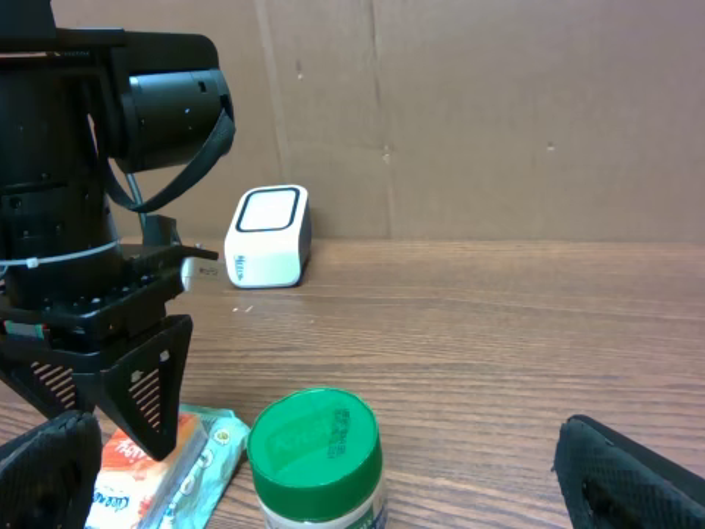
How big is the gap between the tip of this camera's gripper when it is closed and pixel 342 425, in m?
0.15

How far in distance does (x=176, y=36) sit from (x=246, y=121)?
0.41 m

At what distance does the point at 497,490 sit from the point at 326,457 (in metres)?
0.13

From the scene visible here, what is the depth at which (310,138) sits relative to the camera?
627mm

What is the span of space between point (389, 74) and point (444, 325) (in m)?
0.30

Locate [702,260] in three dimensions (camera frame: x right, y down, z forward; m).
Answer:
(0.367, -0.004, 0.512)

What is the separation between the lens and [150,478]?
27.0cm

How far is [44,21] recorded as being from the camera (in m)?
0.20

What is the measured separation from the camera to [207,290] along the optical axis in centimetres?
57.3

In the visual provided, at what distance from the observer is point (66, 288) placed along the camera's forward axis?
22.2 cm

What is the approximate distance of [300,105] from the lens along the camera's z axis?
61.0 centimetres

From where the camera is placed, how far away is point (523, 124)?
545 mm

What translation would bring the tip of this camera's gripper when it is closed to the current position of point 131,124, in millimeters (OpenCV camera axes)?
(-101, -101, 127)

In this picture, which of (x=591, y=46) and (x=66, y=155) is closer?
(x=66, y=155)

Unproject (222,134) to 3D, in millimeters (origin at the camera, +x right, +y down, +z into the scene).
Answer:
(-68, -68, 244)

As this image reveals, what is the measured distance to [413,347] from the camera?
0.43 meters

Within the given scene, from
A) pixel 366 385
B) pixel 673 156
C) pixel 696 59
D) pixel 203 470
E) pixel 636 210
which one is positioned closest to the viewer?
pixel 203 470

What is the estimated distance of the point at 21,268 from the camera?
214mm

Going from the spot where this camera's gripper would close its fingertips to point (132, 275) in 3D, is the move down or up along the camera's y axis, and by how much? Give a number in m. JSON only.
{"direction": "up", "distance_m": 0.029}

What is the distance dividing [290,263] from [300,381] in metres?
0.17

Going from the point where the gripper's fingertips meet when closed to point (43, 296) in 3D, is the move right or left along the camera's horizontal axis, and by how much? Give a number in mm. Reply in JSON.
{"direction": "left", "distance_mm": 143}

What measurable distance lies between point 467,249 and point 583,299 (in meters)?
0.16

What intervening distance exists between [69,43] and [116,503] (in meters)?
0.24

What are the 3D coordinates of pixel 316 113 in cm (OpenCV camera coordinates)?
(-4.6, -19.3, 60.9)

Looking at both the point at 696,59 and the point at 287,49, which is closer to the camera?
the point at 696,59

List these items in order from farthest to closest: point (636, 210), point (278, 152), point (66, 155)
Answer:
point (278, 152), point (636, 210), point (66, 155)

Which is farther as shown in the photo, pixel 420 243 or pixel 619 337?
pixel 420 243
